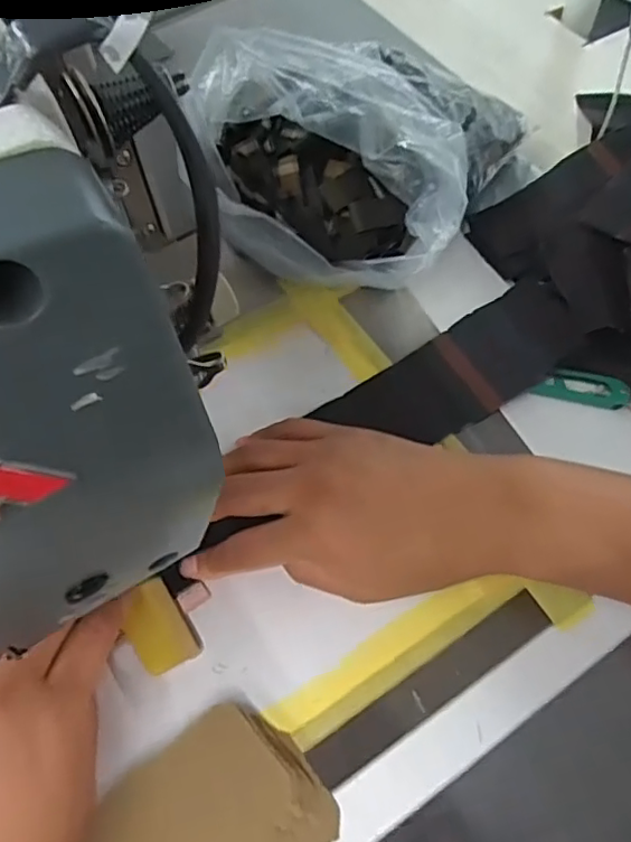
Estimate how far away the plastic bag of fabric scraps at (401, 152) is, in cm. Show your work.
Endpoints: (191, 126), (526, 126)
Real size ≈ 21.8 cm
Size in pixels = 526 − 191 = 335 px
Focal length ≈ 650 px
Depth = focal length × real size ÷ size in pixels = 650 × 21.8 ÷ 335 = 42.3 cm
